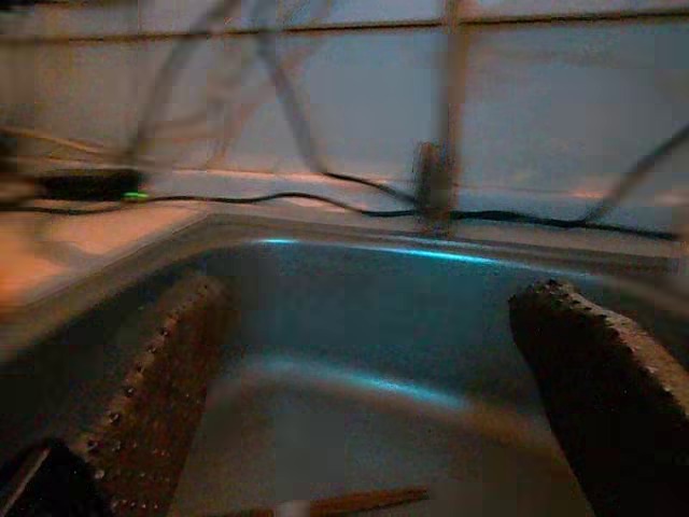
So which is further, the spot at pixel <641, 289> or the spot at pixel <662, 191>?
The spot at pixel <662, 191>
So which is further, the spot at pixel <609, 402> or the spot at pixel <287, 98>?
The spot at pixel <287, 98>
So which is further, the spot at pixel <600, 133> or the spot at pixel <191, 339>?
The spot at pixel <600, 133>
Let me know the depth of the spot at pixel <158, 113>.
Approx. 20.9 in
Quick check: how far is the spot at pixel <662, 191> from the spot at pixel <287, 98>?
Approx. 15.2 in
